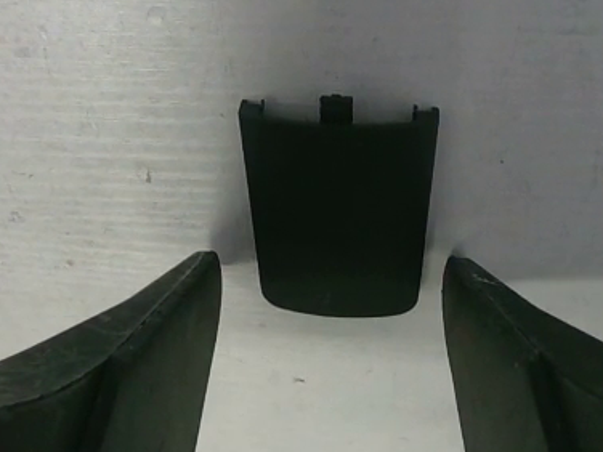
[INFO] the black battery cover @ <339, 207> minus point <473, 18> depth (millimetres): 26
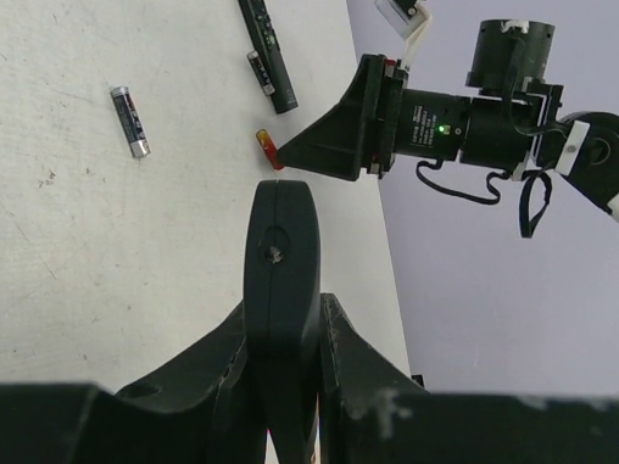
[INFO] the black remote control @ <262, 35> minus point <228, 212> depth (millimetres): 90
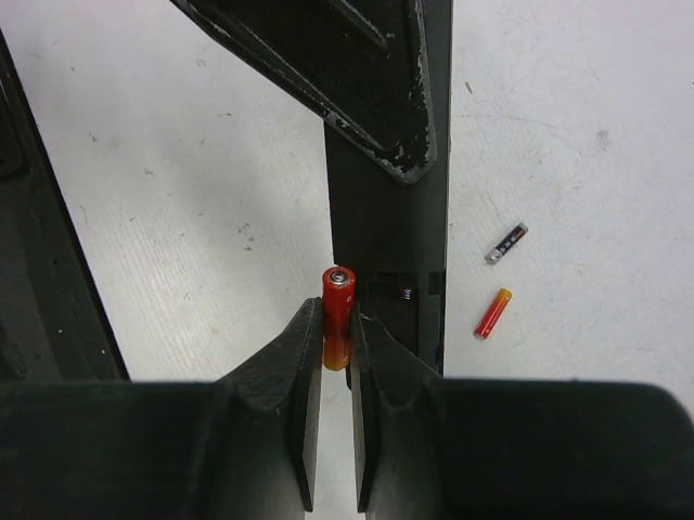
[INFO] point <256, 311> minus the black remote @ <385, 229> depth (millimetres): 188
